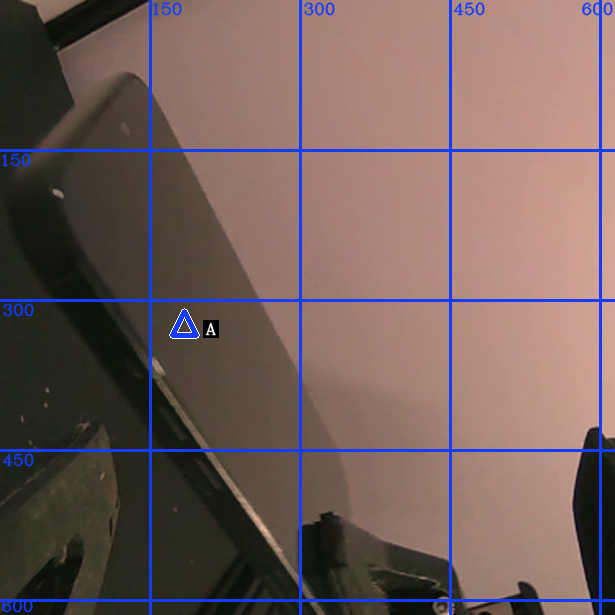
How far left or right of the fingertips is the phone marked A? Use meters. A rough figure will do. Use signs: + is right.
-0.03

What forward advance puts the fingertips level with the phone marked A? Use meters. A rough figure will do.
0.03

